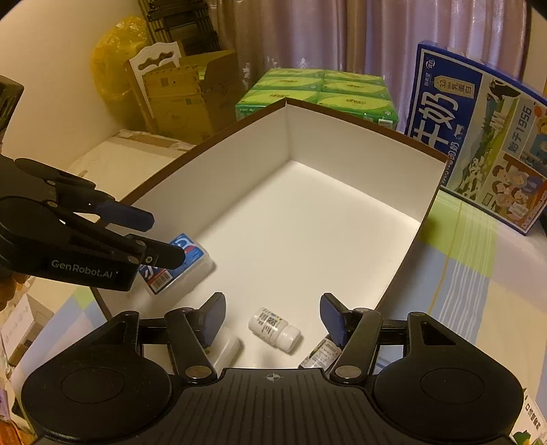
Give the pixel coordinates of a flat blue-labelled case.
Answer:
(186,265)

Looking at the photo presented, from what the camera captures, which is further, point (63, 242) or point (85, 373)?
point (63, 242)

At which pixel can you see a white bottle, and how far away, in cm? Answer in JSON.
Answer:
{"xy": [274, 327], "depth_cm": 23.6}

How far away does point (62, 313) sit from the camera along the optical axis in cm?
27.3

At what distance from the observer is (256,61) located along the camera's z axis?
1.37m

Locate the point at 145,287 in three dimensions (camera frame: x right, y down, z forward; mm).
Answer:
(-162, 65, 291)

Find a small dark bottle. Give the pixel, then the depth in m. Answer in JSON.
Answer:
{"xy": [321, 354], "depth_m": 0.216}

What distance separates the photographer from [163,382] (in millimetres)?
50

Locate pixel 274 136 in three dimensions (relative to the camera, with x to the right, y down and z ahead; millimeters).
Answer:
(1, -151, 369)

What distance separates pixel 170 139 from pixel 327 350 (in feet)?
3.91

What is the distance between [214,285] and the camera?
29.8 centimetres

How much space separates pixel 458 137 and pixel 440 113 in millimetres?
45

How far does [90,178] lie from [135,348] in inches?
52.23

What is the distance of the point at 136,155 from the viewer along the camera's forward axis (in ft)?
3.49

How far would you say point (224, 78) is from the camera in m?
0.94

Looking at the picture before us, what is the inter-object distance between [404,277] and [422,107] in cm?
24.2

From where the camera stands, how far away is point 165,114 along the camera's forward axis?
3.482 ft

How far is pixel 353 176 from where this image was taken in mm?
361

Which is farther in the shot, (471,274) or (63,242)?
(471,274)

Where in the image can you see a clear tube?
(227,351)

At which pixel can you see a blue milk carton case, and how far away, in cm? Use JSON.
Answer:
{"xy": [479, 137], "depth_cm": 25.7}

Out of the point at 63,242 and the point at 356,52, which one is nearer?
the point at 63,242
